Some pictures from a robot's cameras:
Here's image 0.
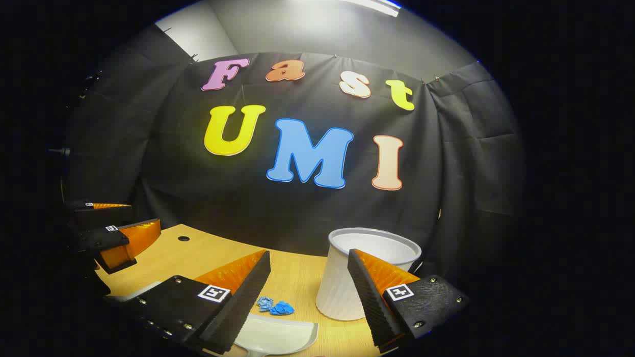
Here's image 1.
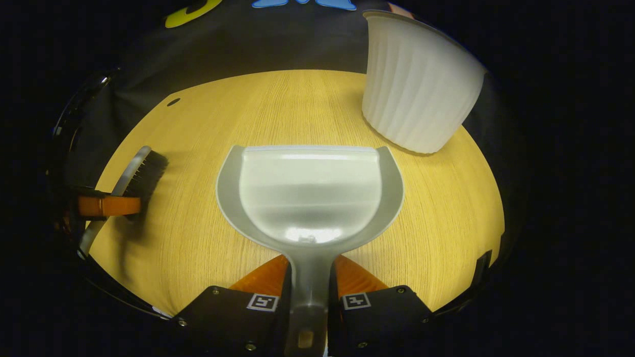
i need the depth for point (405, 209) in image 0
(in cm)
59.3cm
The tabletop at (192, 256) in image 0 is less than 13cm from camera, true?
no
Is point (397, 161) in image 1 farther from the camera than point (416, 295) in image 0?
yes
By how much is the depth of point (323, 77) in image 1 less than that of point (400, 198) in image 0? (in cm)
21.9cm
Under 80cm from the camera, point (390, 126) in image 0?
yes
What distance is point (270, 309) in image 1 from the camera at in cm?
5.2cm
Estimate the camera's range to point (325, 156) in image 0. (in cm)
57.2cm
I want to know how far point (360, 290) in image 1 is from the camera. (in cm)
7.5cm
